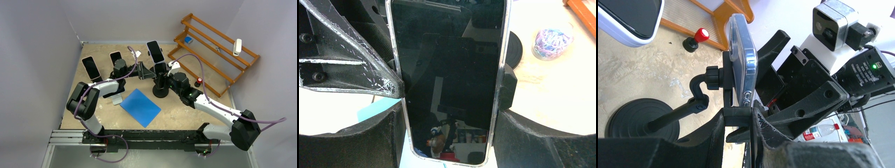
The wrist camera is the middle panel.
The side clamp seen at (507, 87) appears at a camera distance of 106 millimeters.
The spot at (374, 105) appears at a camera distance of 359 millimeters.
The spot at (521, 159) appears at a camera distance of 78 millimeters.
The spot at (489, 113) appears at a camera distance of 112 millimeters.
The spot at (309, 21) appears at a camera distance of 107 millimeters.
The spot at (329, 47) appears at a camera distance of 111 millimeters.
